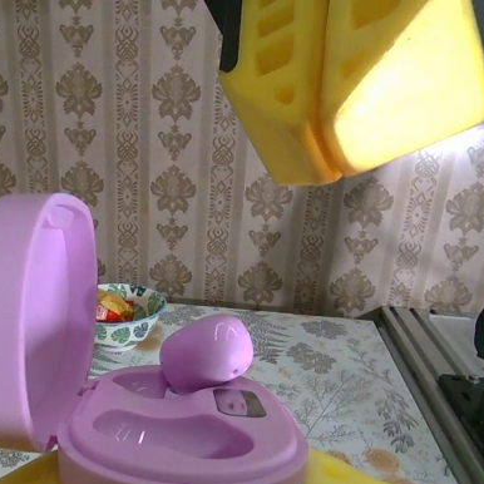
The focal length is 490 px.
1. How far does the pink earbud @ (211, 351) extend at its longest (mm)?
19 mm
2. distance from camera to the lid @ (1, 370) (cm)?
6.0 cm
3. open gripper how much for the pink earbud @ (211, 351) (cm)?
1.3 cm
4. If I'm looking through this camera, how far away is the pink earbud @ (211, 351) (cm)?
9.5 cm
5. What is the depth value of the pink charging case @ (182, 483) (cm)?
6.1 cm
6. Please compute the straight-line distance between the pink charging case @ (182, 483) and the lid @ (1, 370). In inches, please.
1.0 in
